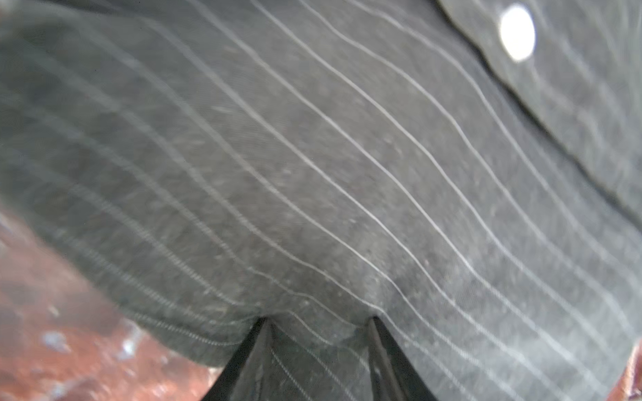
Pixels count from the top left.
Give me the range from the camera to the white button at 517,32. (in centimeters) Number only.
8.8
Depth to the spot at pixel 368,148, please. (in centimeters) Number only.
8.7
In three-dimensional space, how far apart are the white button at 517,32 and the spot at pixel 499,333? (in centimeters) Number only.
11.6
